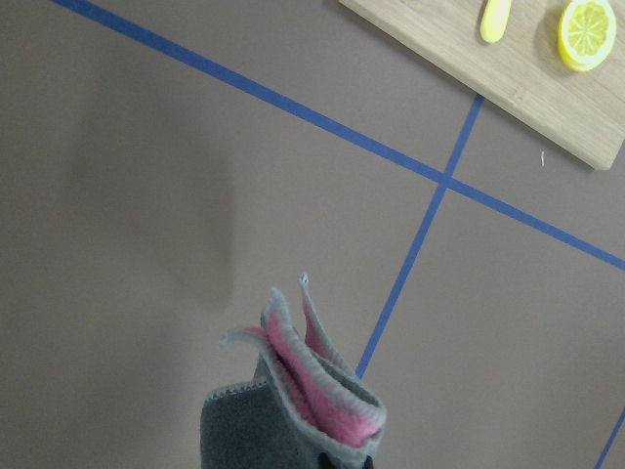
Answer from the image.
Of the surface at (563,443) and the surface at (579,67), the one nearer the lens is the surface at (579,67).
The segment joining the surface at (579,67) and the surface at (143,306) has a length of 42.8 cm.
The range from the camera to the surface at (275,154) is 36.6 cm.
